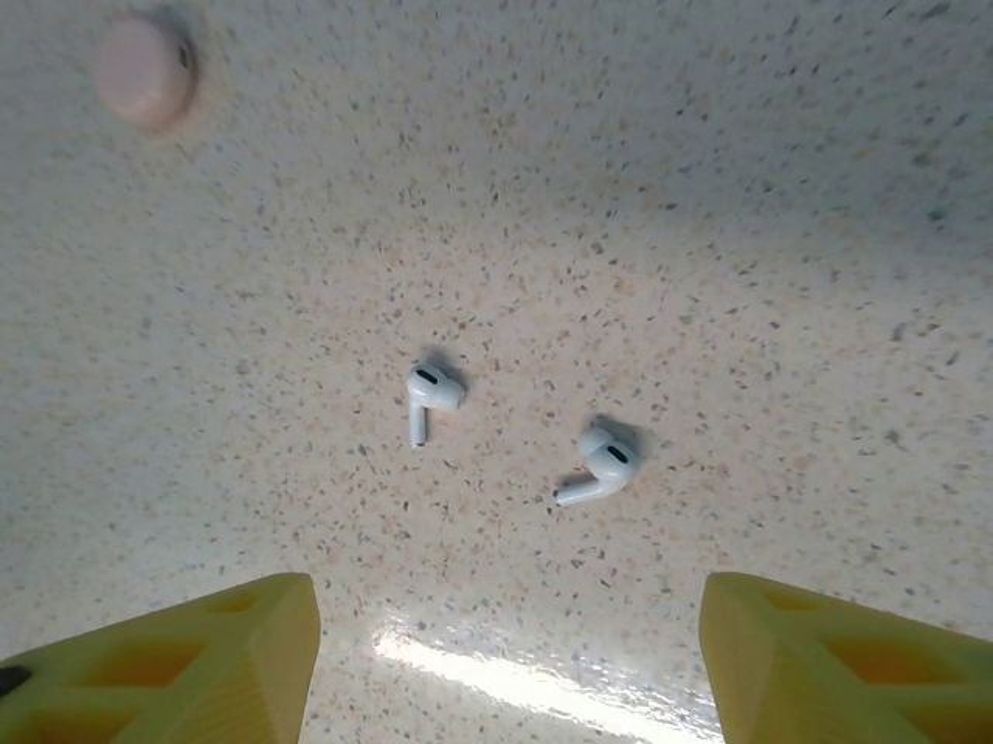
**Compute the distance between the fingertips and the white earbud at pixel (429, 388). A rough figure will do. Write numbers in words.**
One hundred thirty-nine millimetres

